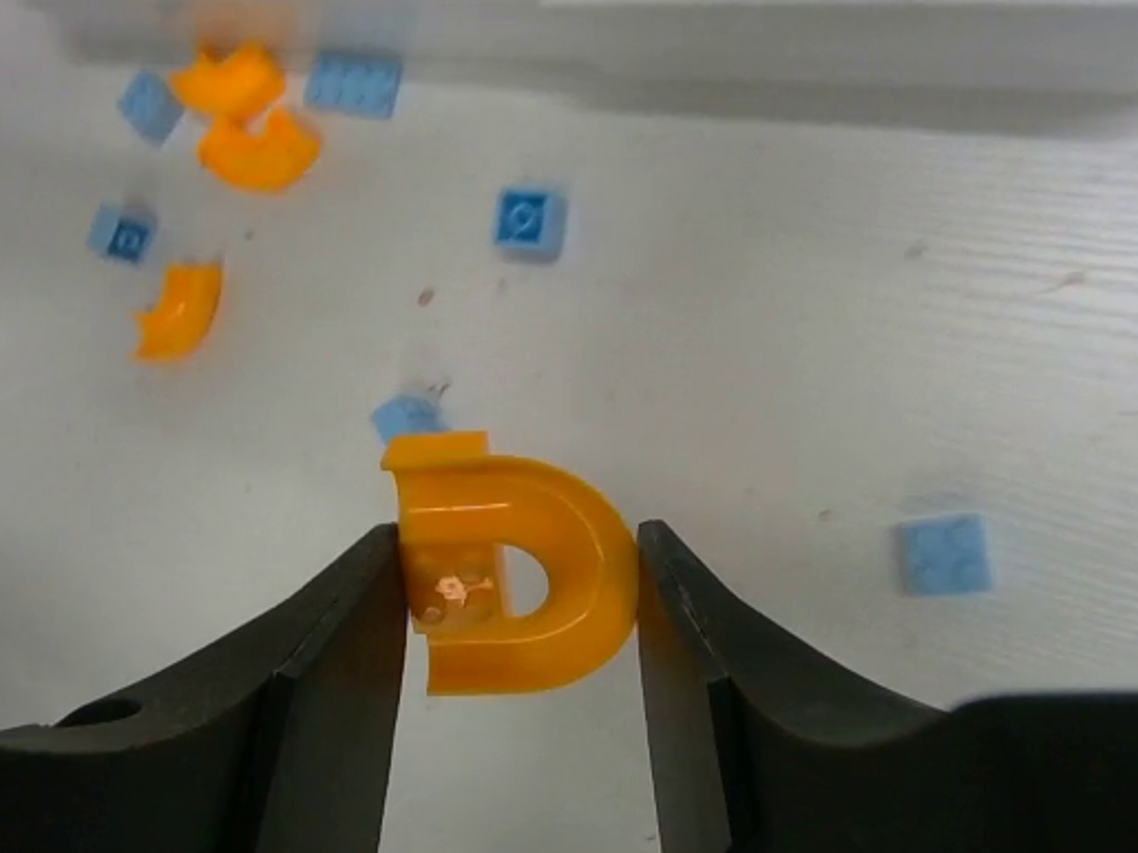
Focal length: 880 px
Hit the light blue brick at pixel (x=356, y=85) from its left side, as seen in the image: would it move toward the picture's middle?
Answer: yes
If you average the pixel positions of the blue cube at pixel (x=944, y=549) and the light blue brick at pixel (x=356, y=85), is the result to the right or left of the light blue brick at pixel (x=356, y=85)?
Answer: right
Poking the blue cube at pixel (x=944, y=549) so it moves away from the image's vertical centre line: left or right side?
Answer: left
